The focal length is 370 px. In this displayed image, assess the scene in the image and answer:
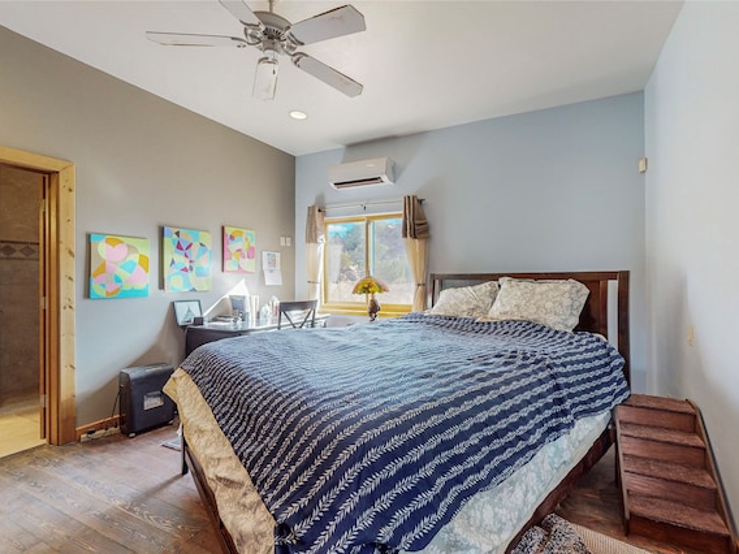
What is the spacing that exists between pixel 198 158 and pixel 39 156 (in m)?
1.26

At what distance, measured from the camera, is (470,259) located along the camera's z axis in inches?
143

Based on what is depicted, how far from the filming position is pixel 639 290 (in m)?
2.92

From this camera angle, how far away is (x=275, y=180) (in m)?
4.55

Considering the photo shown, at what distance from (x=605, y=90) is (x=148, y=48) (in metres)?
3.52

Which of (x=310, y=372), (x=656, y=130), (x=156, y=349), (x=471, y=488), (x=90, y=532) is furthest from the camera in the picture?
(x=156, y=349)

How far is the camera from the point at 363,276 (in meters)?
4.33

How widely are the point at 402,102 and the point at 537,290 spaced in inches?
79.1

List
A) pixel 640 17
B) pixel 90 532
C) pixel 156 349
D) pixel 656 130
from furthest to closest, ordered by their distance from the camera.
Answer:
pixel 156 349, pixel 656 130, pixel 640 17, pixel 90 532

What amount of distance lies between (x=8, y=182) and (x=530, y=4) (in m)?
4.88

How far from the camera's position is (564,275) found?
2.95 meters

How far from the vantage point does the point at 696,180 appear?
1.90m

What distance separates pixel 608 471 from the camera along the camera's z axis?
217 cm

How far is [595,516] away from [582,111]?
3.10 meters

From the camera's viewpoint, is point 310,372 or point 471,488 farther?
point 310,372

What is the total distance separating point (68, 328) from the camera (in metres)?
2.79

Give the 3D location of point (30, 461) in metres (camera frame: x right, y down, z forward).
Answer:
(-2.20, 1.20, 2.51)

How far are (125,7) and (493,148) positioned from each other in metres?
2.99

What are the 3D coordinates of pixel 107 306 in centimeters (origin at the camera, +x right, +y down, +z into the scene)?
(-207, 23, 302)

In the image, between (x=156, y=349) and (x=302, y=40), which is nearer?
(x=302, y=40)

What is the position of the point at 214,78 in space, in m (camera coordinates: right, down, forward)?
(-1.23, -1.58, 2.98)

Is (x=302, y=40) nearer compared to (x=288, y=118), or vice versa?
(x=302, y=40)

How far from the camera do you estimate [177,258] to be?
3.49m
